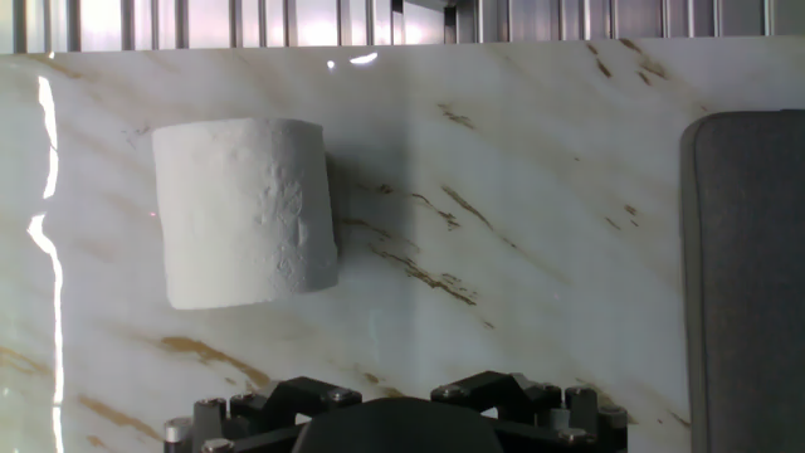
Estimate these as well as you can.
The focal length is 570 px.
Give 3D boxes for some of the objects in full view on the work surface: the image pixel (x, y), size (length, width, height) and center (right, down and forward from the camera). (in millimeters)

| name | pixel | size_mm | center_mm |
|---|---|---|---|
| white toilet paper roll | [244, 210] | [103, 97, 102] | [-95, -8, 373] |

